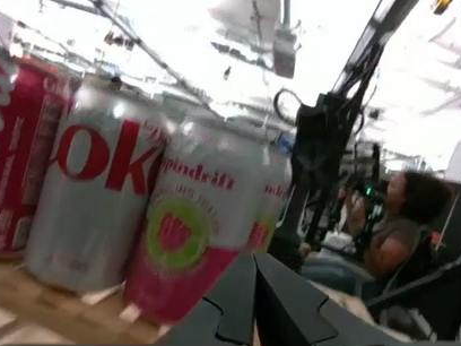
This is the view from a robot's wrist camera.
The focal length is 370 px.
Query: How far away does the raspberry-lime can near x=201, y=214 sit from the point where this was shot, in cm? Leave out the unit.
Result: 20.1
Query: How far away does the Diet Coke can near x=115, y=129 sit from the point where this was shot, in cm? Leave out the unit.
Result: 19.9
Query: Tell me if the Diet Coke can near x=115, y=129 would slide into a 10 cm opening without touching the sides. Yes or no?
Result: yes
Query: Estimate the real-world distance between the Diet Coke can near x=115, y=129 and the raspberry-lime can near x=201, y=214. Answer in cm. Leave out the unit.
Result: 6.6
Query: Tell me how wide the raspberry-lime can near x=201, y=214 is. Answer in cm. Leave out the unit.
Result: 6.1
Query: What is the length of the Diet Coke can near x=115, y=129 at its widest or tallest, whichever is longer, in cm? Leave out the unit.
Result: 11.8
